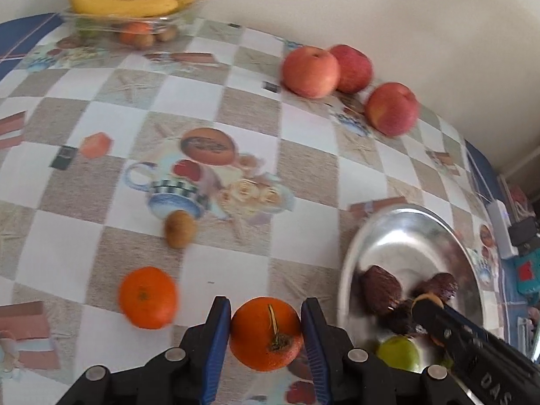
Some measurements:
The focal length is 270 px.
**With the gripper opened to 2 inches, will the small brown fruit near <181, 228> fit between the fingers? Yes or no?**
yes

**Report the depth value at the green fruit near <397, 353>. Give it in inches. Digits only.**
7.3

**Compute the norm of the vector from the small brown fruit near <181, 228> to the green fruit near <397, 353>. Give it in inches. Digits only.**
7.7

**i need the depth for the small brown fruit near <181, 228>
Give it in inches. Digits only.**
7.1

